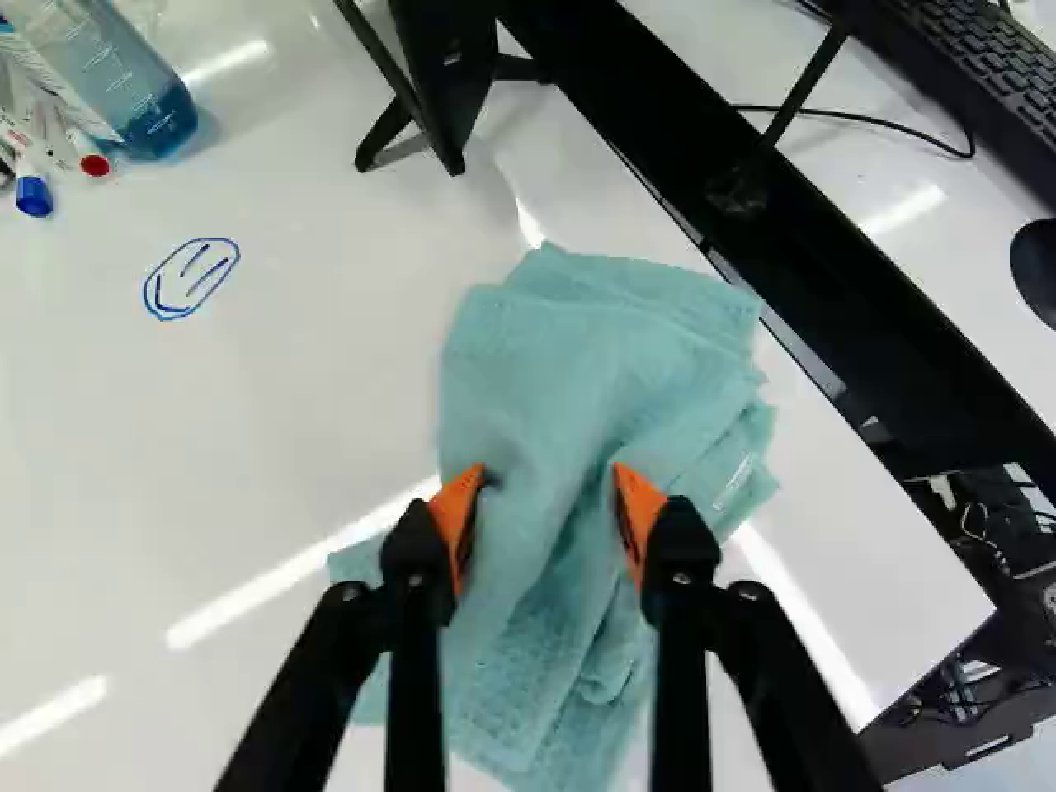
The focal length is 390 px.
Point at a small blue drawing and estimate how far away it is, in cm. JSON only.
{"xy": [200, 264], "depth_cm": 25.5}
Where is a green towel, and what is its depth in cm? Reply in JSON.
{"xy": [588, 363], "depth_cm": 19.1}
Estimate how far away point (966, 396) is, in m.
0.24
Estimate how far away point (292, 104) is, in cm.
28.9
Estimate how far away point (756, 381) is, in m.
0.21
